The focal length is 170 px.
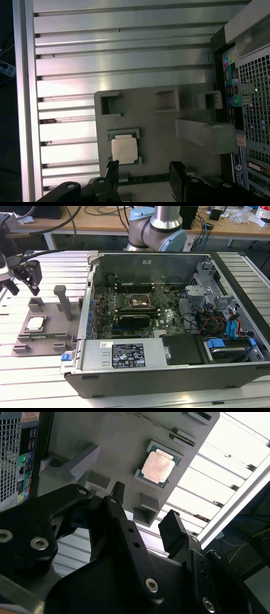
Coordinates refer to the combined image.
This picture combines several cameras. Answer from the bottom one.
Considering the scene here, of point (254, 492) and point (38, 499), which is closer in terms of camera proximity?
point (38, 499)

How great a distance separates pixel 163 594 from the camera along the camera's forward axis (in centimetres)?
6.1

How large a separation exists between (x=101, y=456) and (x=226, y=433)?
197 mm

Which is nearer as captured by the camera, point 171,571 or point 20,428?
point 171,571

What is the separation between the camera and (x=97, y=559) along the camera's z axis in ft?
0.242

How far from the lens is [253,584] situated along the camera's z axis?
1.571 meters

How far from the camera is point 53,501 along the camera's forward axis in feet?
0.280

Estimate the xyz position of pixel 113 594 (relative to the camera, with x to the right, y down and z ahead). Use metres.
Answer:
(-0.008, 0.031, 0.061)

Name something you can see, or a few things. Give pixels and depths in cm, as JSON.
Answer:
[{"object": "cpu", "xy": [158, 467], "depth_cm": 26.0}, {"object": "fixture", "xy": [105, 445], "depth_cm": 26.0}]

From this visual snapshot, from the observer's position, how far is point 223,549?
4.758 ft

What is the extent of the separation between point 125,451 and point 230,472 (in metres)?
0.180

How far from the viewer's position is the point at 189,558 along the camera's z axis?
0.094m

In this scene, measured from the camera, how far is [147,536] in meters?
0.363

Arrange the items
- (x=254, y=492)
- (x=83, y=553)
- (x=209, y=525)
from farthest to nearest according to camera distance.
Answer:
(x=83, y=553)
(x=209, y=525)
(x=254, y=492)

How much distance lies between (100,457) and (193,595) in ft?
0.818

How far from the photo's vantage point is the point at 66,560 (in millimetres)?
414

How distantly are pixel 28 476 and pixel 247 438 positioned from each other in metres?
0.350

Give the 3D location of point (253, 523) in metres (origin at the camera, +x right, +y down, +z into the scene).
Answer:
(0.916, 0.086, 1.262)
